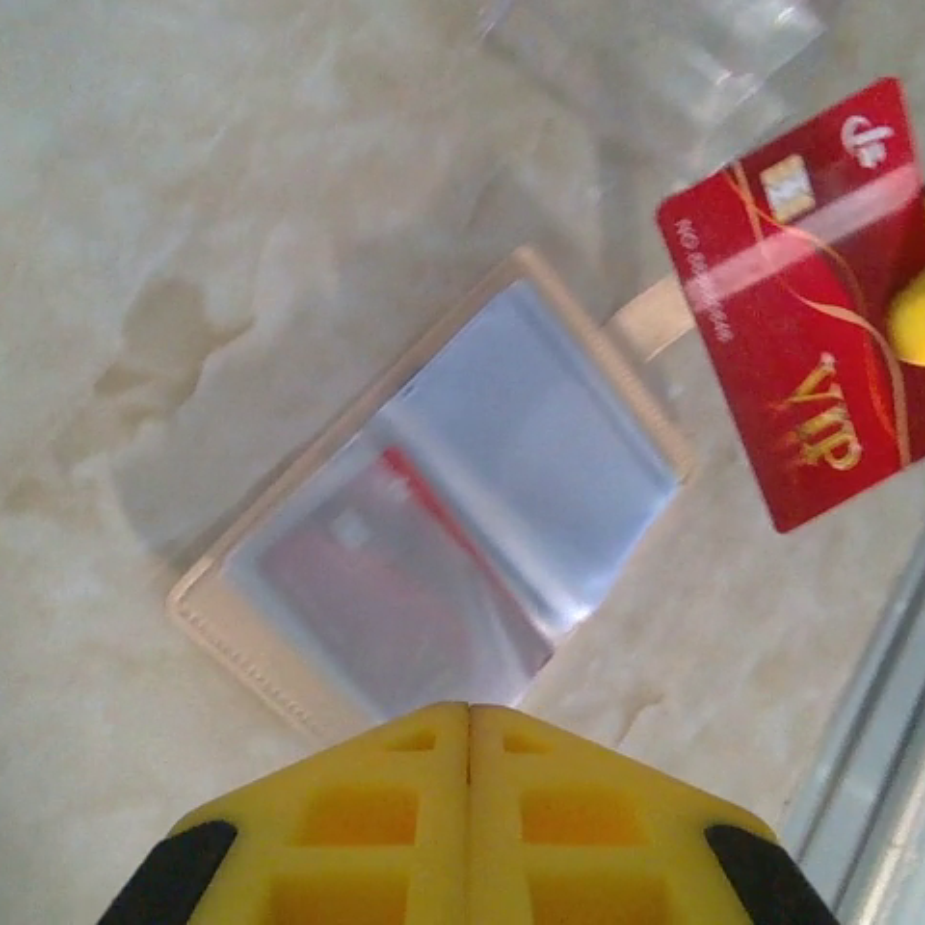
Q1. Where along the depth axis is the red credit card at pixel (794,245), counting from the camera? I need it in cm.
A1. 15.4 cm.

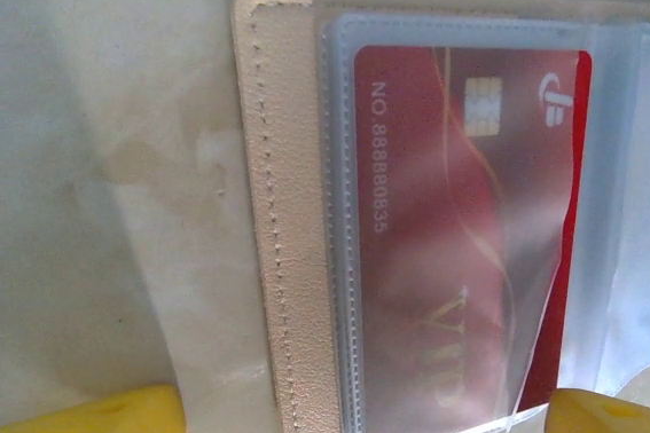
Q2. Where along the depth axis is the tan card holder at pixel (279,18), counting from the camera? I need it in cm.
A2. 8.1 cm.

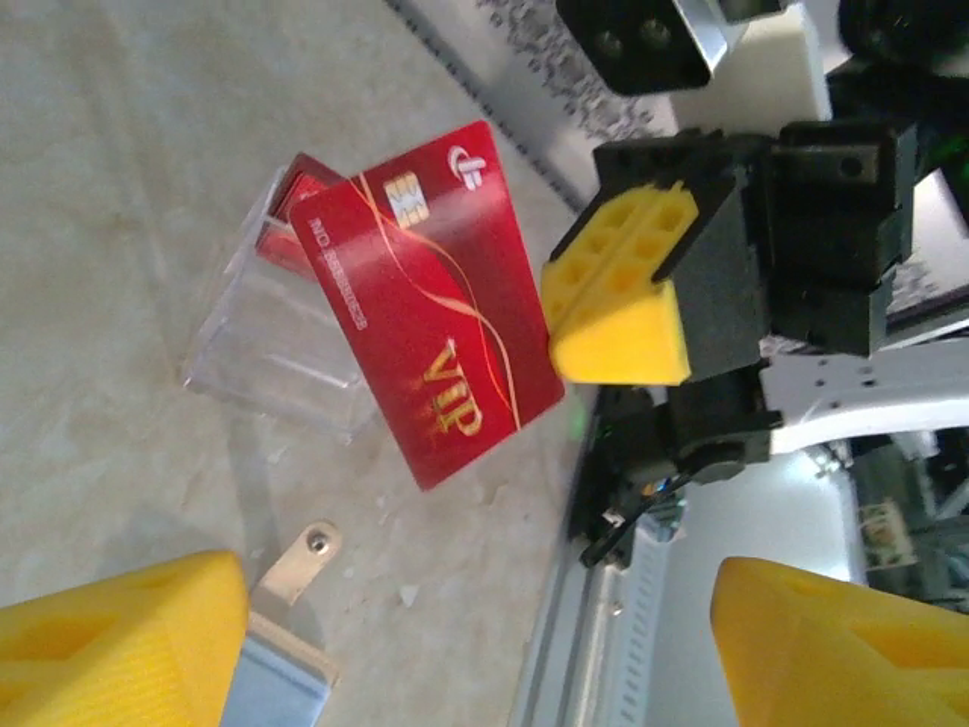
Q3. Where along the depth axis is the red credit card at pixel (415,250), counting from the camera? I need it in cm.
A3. 14.8 cm.

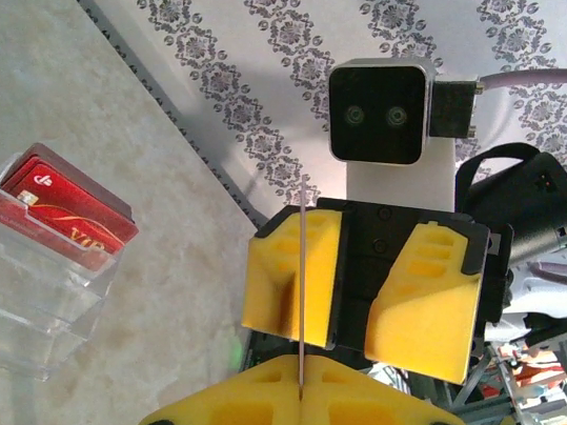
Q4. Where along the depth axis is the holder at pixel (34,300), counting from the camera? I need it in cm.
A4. 31.5 cm.

